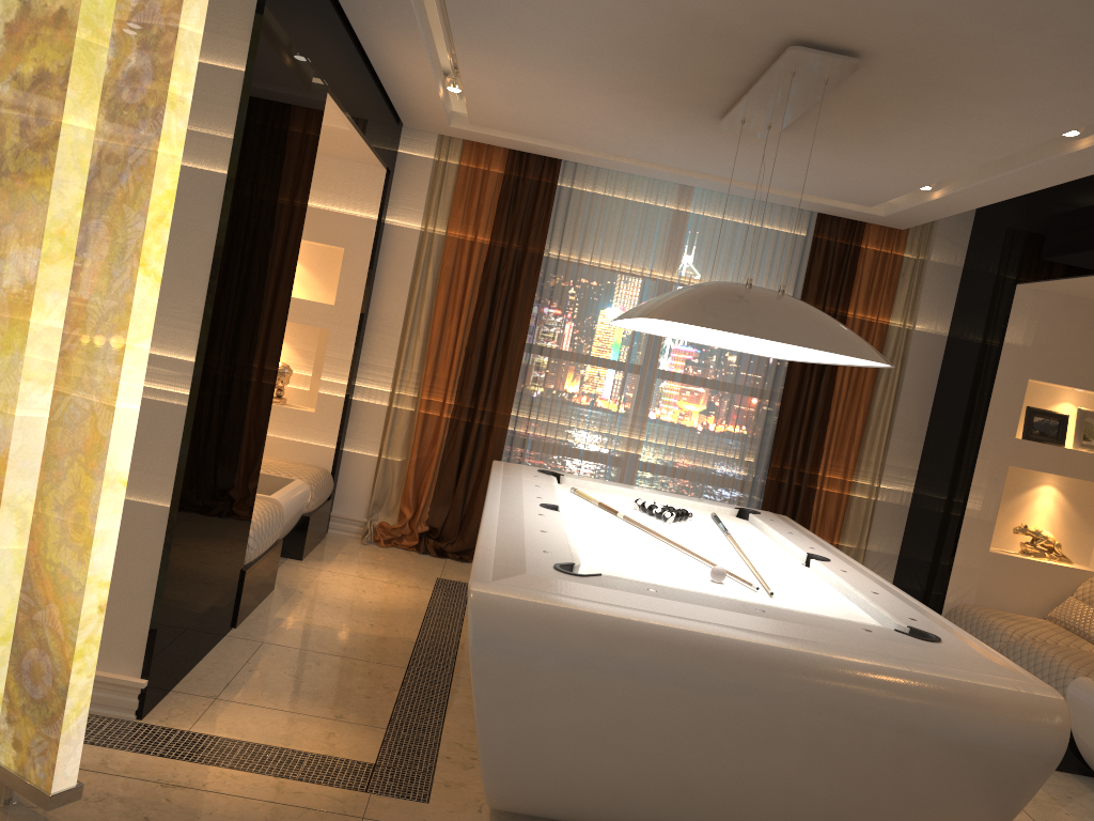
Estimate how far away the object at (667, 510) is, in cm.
446.5
